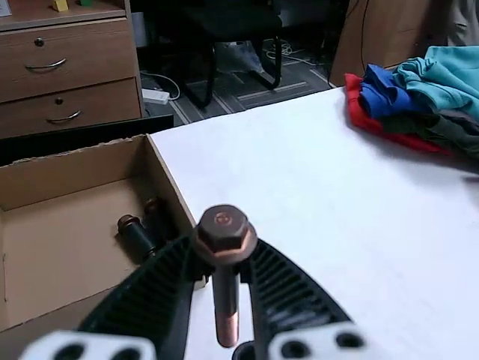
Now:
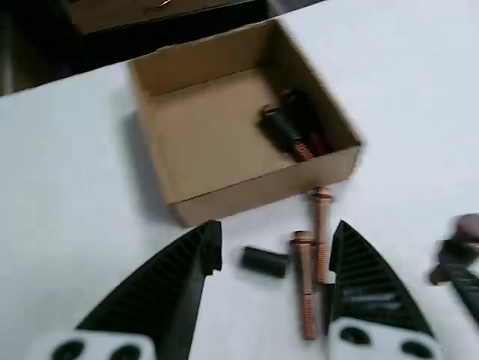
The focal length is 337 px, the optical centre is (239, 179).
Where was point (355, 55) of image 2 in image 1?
[218, 167]
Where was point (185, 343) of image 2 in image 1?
on the gripper
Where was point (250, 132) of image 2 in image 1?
[108, 244]
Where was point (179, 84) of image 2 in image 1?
[37, 198]
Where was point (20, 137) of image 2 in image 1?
out of view
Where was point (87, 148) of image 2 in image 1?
out of view
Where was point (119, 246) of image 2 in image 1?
out of view
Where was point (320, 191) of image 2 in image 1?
hidden
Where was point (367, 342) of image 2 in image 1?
on the gripper
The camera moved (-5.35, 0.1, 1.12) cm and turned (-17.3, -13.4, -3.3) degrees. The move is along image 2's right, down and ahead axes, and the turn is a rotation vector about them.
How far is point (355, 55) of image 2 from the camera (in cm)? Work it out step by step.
Same point in image 1: (218, 167)
Lens distortion: small
Without the rotation = (218, 167) rotated by (17.3, 13.4, 3.3) degrees = (303, 60)
Shift in x = 303 - 355 = -52 px
Pixels from centre = 303 - 239 = 64 px
Depth = (focal length × move right - pixels from centre × move ahead) / shift = (337 × (-5.35) - 64 × 1.12) / (-52) = (-1802.95 - 71.68) / (-52) = -1874.63 / (-52) = 36.1 cm
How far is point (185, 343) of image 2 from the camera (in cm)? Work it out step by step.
Same point in image 1: it moves with the camera, so can't triangulate
Depth ≈ 9.3 cm
